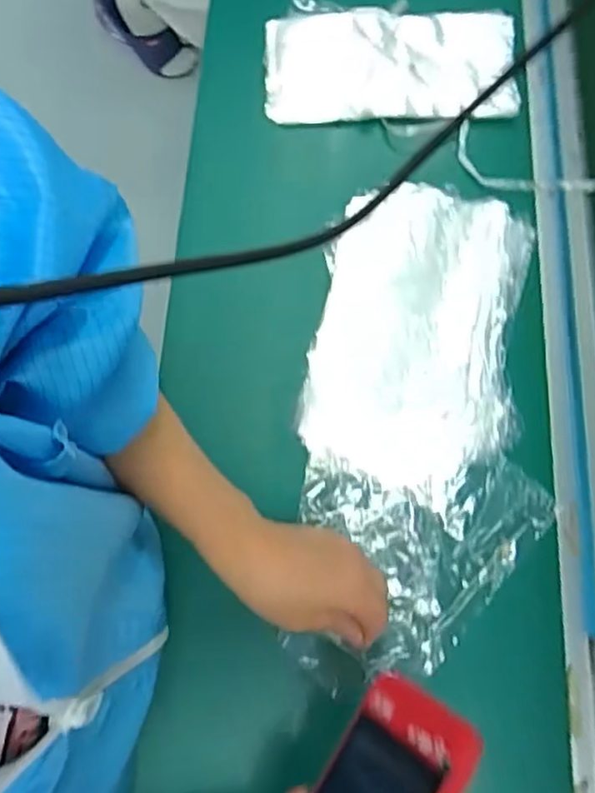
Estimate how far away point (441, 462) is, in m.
0.48
